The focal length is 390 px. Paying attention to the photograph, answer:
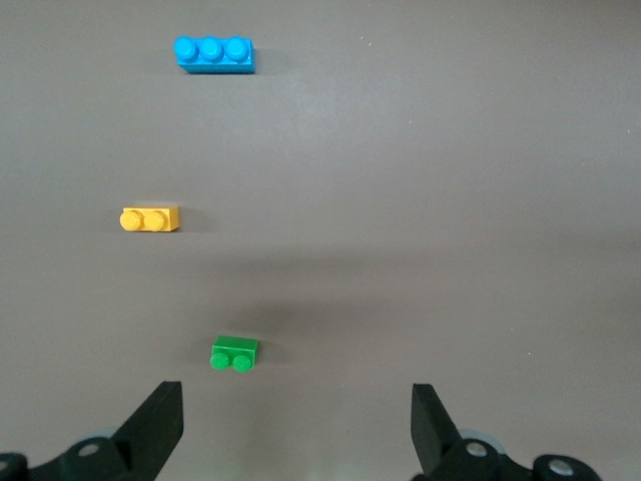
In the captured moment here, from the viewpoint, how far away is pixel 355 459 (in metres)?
0.652

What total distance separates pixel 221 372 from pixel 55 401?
269 millimetres

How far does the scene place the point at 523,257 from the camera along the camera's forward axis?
1.947 feet

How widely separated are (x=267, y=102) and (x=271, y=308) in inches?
11.79

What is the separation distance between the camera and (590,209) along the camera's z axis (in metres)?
0.583

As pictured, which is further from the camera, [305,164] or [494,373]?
[494,373]

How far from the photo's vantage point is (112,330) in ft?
1.943

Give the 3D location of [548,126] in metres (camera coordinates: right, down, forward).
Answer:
(0.325, -0.171, 0.557)

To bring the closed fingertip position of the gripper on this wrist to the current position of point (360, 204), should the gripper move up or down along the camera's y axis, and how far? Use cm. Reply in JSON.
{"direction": "up", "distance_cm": 12.1}

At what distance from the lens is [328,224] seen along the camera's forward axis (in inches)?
22.56

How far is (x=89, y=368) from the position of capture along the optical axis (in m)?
0.603

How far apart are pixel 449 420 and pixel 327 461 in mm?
595

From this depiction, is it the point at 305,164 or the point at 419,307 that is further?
the point at 419,307

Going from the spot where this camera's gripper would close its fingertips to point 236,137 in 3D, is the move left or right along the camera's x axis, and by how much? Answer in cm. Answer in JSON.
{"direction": "left", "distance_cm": 11.2}

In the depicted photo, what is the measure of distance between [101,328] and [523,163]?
68.0cm

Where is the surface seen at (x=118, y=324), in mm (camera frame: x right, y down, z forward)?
(-314, 121, 591)

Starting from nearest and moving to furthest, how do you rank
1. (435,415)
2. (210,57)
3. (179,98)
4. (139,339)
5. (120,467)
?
(120,467)
(435,415)
(210,57)
(179,98)
(139,339)

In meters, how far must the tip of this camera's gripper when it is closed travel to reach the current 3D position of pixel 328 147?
0.437

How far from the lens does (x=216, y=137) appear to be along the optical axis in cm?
54.4

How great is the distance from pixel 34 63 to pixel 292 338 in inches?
20.61

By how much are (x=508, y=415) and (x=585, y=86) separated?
1.720ft

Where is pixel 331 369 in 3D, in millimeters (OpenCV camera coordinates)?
(12, 198, 618)

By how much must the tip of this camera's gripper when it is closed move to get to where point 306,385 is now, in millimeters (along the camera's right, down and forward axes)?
(-16, 163, 458)

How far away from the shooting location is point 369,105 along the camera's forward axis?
543 mm

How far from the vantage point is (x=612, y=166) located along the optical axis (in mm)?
572

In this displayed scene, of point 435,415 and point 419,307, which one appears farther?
point 419,307

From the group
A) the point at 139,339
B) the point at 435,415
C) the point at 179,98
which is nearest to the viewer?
the point at 435,415
